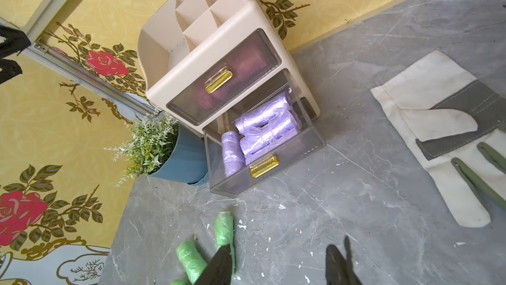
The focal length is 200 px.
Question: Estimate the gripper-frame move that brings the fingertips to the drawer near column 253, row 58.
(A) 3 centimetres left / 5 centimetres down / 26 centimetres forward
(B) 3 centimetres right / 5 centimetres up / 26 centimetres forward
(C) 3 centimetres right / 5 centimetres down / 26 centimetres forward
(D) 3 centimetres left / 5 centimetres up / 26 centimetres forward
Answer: (D)

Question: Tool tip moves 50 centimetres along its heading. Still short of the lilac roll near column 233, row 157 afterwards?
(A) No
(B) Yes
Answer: (A)

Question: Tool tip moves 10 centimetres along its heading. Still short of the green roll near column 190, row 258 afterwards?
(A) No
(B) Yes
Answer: (B)

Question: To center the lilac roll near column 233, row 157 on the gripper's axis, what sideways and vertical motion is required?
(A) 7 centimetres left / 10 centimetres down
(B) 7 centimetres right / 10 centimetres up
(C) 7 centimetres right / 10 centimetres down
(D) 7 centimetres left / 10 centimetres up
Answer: (A)

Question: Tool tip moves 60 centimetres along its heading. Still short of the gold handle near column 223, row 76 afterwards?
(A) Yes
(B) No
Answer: (B)

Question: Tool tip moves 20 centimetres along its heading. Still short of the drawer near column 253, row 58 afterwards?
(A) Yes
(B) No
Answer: (A)

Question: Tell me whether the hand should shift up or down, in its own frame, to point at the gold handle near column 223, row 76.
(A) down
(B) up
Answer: (B)

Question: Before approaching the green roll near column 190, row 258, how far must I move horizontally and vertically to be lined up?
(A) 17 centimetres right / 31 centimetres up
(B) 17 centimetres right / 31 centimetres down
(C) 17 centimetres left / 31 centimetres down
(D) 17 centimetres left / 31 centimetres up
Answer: (C)

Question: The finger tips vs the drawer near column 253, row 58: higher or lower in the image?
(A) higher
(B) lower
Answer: (B)

